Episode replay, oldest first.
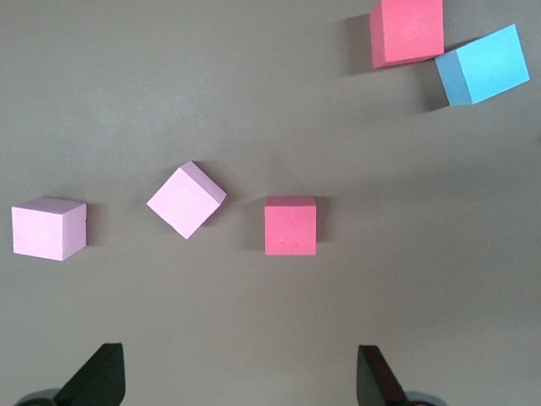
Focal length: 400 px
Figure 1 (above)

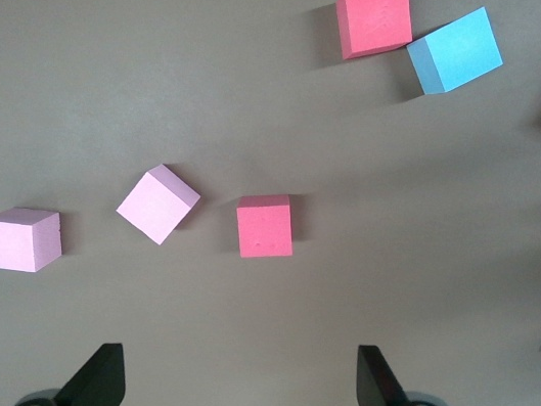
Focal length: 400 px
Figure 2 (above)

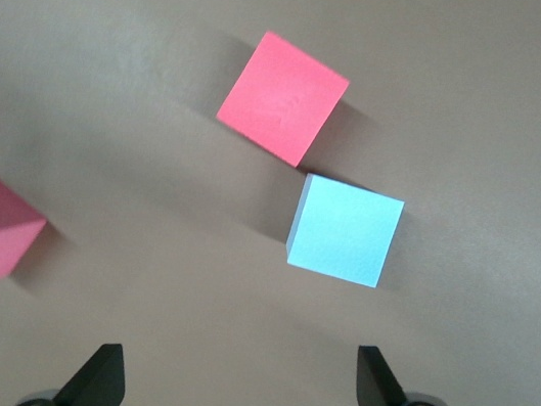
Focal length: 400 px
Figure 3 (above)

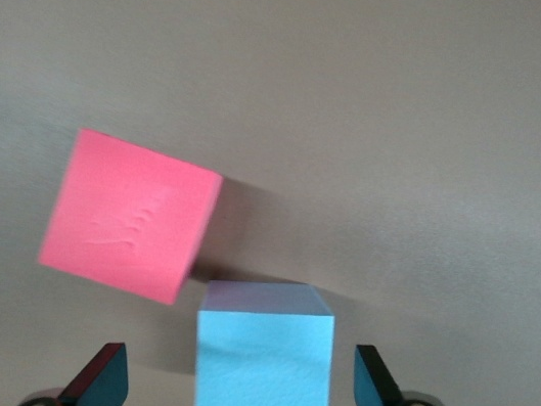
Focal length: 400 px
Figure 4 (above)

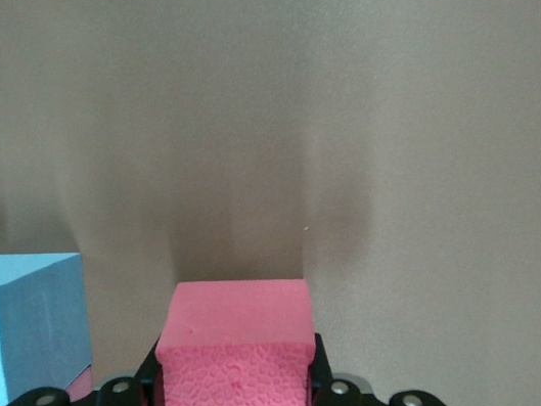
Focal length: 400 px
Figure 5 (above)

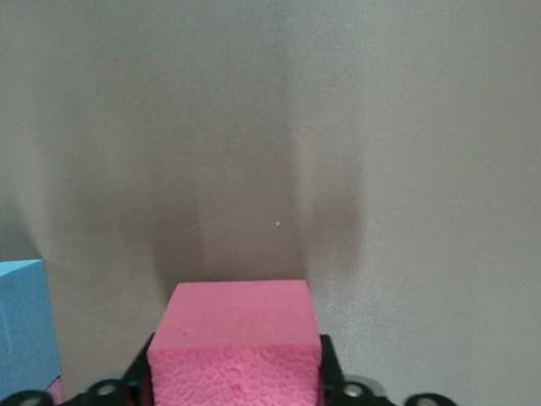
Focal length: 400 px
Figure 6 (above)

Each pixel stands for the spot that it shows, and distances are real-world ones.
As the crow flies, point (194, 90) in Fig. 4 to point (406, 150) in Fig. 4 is 12.8 centimetres.
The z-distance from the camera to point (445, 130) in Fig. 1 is 48.9 centimetres.
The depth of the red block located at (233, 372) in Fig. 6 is 13.2 centimetres.
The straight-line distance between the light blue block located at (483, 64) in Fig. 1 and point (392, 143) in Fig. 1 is 12.7 centimetres.
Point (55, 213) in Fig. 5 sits 19.4 centimetres from the camera.
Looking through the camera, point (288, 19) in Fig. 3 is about 30.1 centimetres away.
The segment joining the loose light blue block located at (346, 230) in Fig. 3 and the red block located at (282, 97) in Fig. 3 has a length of 9.2 centimetres.
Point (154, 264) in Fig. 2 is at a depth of 52.7 centimetres.
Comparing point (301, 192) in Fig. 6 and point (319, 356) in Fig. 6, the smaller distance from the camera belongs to point (319, 356) in Fig. 6.
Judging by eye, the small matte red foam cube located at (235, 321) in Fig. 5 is 13.9 centimetres from the camera.
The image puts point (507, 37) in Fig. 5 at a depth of 18.0 centimetres.
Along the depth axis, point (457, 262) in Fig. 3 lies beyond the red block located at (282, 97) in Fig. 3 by 6.5 centimetres.
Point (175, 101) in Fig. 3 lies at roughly 31.0 centimetres from the camera.
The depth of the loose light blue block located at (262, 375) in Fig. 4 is 17.4 centimetres.
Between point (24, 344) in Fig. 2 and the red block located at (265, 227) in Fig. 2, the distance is 41.3 centimetres.
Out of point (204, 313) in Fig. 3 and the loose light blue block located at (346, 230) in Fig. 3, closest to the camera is the loose light blue block located at (346, 230) in Fig. 3.
